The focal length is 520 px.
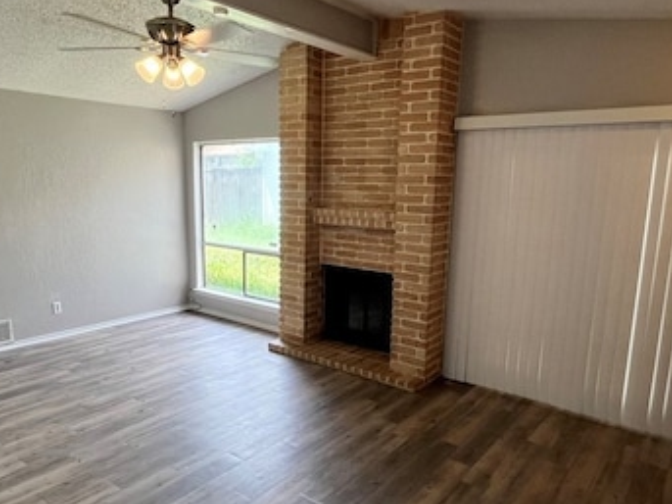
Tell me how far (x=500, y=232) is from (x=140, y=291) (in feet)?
13.0

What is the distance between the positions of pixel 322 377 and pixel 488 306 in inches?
55.6

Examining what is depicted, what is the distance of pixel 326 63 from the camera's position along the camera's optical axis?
14.5 feet

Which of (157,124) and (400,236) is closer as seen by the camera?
(400,236)

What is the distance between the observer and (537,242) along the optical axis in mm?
3665

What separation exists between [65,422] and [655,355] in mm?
3794

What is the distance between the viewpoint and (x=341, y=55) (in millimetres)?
4259

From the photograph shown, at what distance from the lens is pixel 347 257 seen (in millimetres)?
4501

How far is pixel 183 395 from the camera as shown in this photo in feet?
12.2

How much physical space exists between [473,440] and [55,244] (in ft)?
13.7

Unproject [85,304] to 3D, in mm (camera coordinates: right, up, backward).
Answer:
(-2609, -558, -5229)

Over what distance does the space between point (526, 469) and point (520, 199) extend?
1.81m

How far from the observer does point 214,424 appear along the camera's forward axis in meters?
3.29

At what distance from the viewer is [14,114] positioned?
4553 millimetres

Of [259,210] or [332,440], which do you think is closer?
[332,440]

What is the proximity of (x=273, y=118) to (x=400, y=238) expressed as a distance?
2.01 meters

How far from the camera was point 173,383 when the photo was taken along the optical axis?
12.9 feet

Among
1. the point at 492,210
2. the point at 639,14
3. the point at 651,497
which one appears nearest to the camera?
the point at 651,497

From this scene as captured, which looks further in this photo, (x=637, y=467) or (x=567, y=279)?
(x=567, y=279)

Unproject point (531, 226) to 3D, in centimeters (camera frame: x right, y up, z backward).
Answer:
(137, 17, -368)

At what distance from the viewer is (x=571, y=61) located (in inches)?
138

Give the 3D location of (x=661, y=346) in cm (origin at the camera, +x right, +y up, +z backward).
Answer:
(202, -60, -328)

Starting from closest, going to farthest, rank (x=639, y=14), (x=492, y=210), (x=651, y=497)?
(x=651, y=497) → (x=639, y=14) → (x=492, y=210)
